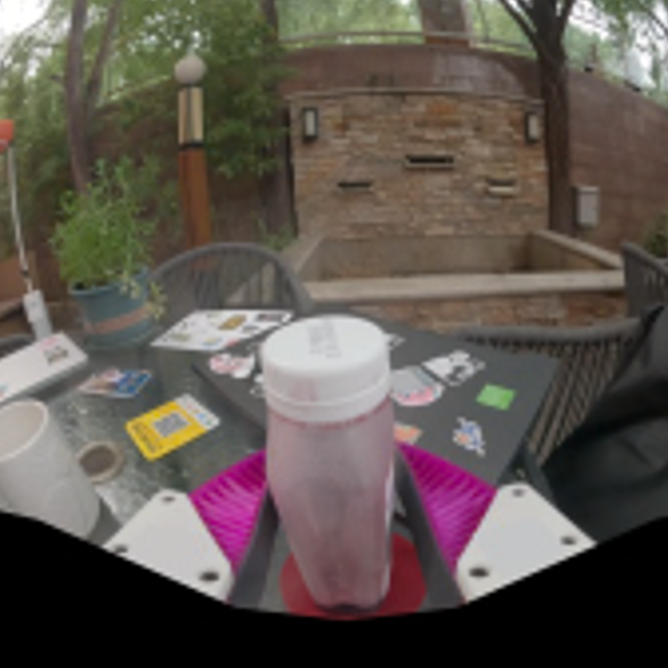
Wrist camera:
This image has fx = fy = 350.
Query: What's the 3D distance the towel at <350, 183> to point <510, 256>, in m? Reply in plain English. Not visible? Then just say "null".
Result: null
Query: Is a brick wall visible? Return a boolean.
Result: True
